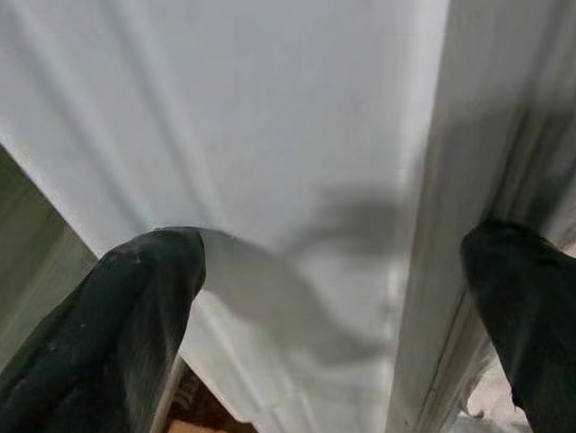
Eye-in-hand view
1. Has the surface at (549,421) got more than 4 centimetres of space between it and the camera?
Yes
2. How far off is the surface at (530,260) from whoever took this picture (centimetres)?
7.5
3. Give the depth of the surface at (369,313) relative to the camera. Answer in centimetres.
13.1
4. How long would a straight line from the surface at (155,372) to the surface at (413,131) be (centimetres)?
6.5
